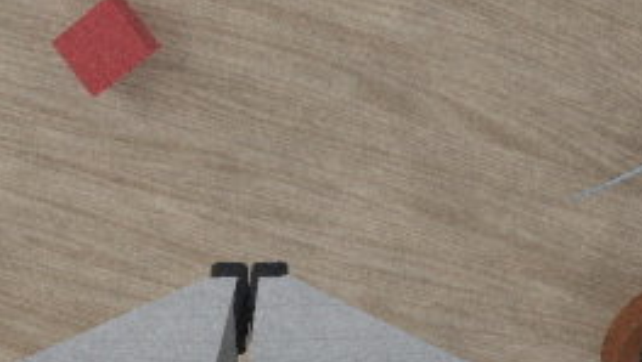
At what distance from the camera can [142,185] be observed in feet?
1.14

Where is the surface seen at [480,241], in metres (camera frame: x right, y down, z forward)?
(0.099, 0.037, 0.371)

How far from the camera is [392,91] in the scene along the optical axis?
0.34 meters

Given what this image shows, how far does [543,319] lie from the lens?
1.291 feet

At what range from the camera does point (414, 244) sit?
14.52 inches

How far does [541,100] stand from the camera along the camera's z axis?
34.4 centimetres

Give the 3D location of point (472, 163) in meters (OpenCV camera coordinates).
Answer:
(0.089, -0.010, 0.354)

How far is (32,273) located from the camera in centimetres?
36.2

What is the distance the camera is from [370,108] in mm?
340

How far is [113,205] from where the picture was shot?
350mm
